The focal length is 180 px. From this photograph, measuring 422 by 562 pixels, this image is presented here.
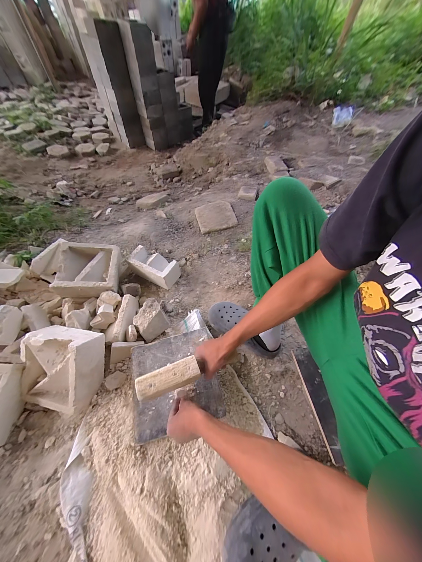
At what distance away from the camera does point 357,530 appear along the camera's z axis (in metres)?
0.172

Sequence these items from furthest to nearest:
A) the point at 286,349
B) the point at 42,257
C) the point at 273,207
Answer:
the point at 42,257, the point at 286,349, the point at 273,207

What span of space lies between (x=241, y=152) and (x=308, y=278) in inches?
58.81

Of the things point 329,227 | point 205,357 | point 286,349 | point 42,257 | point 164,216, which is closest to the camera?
point 329,227

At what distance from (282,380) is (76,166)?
2.346 m

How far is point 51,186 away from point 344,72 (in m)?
2.886

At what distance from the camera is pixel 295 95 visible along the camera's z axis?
5.898 ft

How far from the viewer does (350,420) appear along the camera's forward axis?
0.301 m

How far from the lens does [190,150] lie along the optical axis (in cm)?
162.4

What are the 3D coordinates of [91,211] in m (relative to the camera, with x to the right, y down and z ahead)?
(-0.918, -0.533, 1.396)

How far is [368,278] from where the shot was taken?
0.267 metres

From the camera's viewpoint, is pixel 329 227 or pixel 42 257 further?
pixel 42 257

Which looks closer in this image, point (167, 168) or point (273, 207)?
point (273, 207)

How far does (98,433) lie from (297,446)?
1.756 feet

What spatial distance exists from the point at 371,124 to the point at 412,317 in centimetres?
223.9

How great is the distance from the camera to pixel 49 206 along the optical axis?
1.357 metres

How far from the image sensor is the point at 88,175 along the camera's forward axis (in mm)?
1681

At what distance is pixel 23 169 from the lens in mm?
1540

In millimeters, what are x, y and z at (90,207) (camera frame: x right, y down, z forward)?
(-955, -582, 1442)

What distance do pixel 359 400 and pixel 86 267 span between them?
835mm

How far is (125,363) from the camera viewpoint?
0.600 metres

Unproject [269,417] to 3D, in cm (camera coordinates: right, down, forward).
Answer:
(17.1, 39.9, 53.1)

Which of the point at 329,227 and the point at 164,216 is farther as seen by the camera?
the point at 164,216
